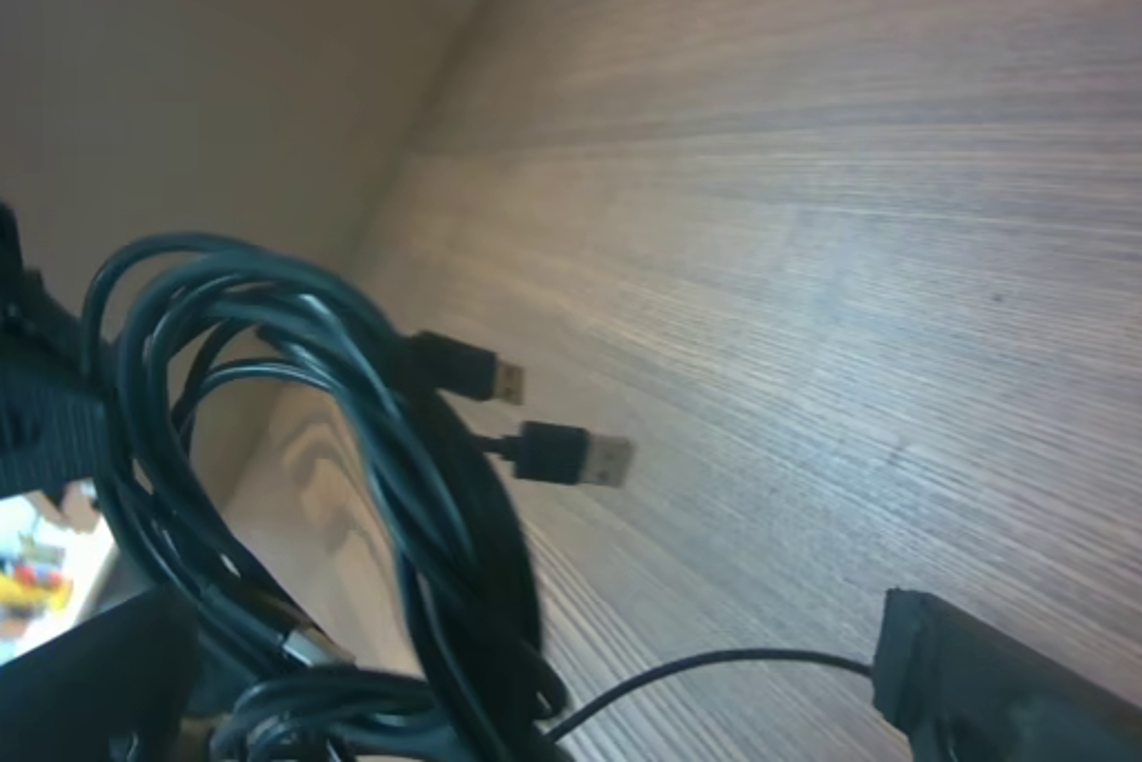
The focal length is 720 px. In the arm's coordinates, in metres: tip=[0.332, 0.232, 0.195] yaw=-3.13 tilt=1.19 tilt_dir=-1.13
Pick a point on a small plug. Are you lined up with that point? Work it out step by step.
Small plug: pixel (595, 460)
Going straight down, the gripper lands at: (1043, 740)
Offset right in the image ≈ -0.182 m
Offset up in the image ≈ 0.154 m
Image right, in the arm's axes = (cos(yaw), sin(yaw)) = (cos(-3.13), sin(-3.13)) = (-1.000, -0.012)
Image up, in the arm's axes = (-sin(yaw), cos(yaw)) = (0.012, -1.000)
Move = offset right × image right + offset up × image up = -0.182 × (-1.000, -0.012) + 0.154 × (0.012, -1.000) = (0.184, -0.152) m
Goal = tip + move = (0.332, 0.232) + (0.184, -0.152) = (0.516, 0.080) m
Distance to move = √(0.184² + (-0.152)²) = 0.239 m
Lined up (within 0.02 m)? 0.239 ≥ 0.02, so no
